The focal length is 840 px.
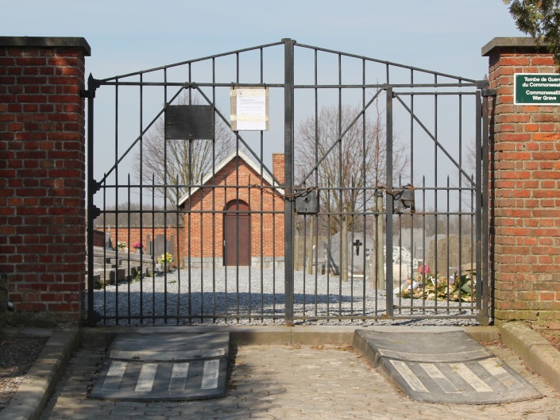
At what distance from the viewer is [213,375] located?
7228 millimetres

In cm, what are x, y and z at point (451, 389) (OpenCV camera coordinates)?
(142, 148, 696)

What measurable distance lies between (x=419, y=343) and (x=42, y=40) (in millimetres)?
4710

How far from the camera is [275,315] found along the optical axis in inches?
350

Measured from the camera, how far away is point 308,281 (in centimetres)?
2062

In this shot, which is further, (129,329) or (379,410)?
(129,329)

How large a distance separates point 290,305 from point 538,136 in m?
3.03

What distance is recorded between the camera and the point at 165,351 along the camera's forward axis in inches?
310

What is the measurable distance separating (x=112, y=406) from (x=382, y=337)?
290 cm

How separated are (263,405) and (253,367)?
1.23m

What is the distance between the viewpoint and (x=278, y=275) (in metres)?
22.7

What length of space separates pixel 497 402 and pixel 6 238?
15.8ft

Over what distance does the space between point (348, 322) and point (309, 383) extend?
7.84 feet

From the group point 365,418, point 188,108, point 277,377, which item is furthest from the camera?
point 188,108

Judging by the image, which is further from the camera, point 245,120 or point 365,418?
point 245,120

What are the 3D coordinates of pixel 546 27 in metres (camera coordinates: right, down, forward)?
(2.30, -1.57, 7.17)

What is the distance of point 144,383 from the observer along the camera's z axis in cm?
710

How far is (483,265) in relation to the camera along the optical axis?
8.72 metres

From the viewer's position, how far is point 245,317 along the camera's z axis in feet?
28.3

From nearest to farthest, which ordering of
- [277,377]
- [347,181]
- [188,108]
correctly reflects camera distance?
[277,377], [188,108], [347,181]

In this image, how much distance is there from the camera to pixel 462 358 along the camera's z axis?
7.76m

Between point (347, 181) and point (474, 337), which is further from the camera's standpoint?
point (347, 181)

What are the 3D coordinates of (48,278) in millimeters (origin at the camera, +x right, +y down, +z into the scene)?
(-2256, 666, 8253)
